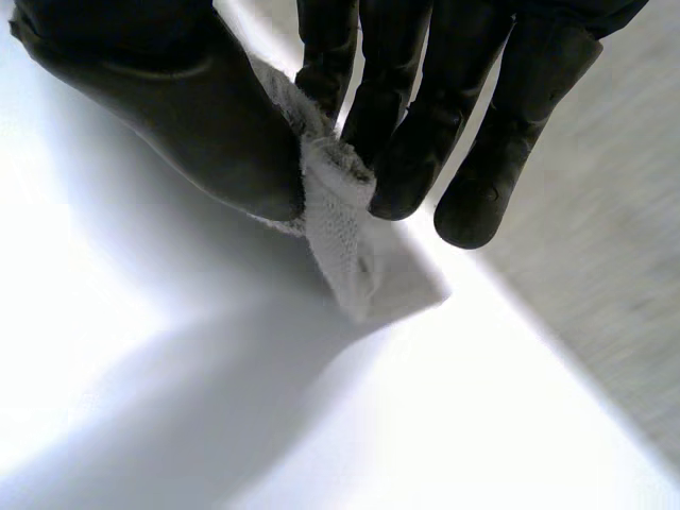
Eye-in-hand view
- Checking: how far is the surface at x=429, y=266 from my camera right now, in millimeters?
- Its depth is about 502 millimeters.
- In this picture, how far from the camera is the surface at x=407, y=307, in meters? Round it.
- Estimated at 0.44 meters.
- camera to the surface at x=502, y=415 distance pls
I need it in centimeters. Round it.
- It's about 42 centimeters away.
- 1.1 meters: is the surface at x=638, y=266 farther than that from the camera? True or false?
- False
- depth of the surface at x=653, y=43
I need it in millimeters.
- Somewhere near 423 millimeters.
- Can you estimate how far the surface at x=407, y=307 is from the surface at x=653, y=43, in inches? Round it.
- About 15 inches, straight-line.
